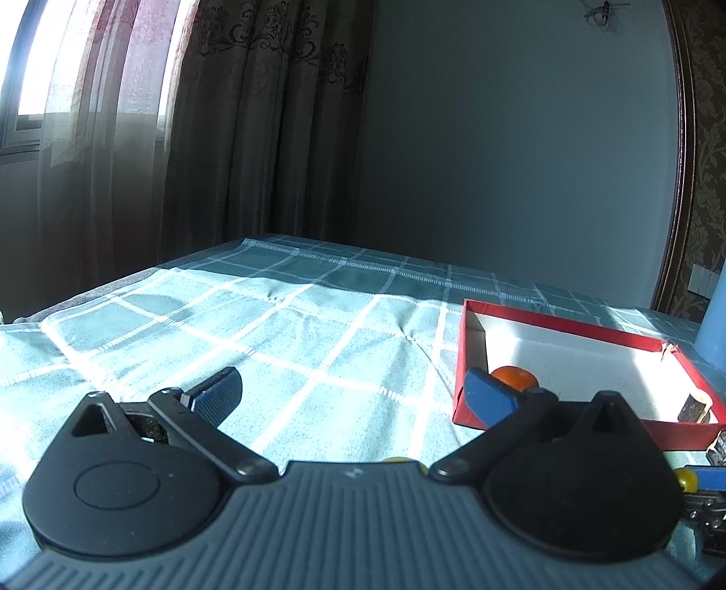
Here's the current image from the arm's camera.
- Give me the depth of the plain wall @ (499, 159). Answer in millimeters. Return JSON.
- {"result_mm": 1074}
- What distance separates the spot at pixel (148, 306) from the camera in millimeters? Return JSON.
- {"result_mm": 331}
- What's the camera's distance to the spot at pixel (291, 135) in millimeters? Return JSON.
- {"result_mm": 968}
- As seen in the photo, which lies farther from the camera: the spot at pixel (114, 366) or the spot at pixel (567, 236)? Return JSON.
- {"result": "spot at pixel (567, 236)"}
